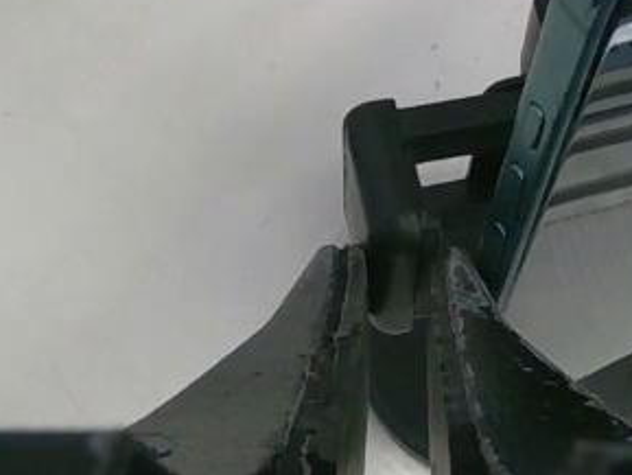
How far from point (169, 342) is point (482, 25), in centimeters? 17.5 centimeters
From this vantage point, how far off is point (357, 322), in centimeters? 11.6 centimeters
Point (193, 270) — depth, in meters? 0.365 meters
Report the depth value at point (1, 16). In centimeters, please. 38.8 centimeters
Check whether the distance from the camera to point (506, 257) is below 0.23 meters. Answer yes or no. yes
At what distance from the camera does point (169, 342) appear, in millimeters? 360 millimeters
